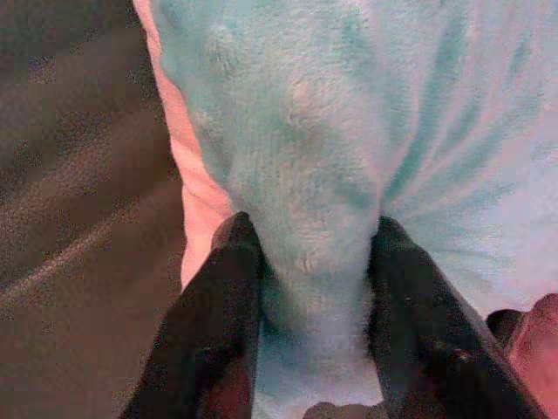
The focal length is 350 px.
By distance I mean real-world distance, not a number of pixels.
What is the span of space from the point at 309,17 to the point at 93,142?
0.267 feet

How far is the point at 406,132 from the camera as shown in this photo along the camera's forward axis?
74 mm

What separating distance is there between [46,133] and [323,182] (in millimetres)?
91

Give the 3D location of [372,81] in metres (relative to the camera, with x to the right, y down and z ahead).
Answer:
(0.018, -0.023, 0.066)

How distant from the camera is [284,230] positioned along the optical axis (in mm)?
72

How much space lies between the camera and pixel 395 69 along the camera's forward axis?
2.71 inches

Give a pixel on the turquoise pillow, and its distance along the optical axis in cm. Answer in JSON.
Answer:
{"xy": [350, 121], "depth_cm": 6.4}

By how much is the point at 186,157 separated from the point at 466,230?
9.3 centimetres

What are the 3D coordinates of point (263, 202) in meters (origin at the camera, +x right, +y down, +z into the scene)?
(-0.003, -0.001, 0.073)

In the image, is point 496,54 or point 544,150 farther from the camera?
point 544,150

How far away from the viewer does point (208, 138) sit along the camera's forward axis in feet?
0.28

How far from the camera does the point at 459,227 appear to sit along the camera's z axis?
0.372 feet

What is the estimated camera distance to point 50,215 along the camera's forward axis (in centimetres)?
11.3

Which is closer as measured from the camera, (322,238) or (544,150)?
(322,238)

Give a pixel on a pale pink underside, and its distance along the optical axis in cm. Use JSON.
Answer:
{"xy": [187, 175], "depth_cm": 11.2}

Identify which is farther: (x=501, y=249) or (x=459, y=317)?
(x=501, y=249)

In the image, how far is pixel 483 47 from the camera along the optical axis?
0.269 ft

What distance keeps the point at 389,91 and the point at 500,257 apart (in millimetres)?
89

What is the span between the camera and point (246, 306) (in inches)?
2.55
